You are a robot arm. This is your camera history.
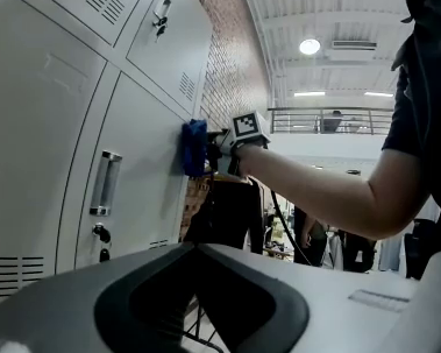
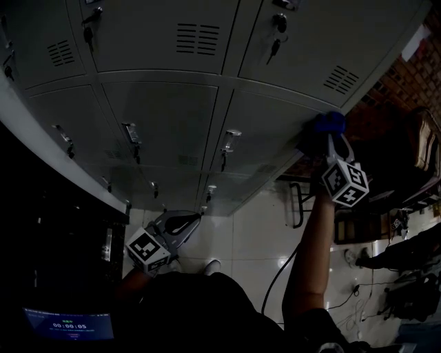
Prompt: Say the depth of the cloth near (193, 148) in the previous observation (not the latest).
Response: 1.5 ft

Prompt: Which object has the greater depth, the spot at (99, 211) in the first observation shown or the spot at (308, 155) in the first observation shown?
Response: the spot at (308, 155) in the first observation shown

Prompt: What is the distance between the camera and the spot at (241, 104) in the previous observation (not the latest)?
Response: 8.1 ft

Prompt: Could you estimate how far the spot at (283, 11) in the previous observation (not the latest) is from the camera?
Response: 9.7 ft

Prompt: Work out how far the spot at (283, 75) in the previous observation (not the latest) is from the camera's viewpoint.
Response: 14.9 ft

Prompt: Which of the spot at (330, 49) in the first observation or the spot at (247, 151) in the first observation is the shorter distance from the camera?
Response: the spot at (247, 151) in the first observation

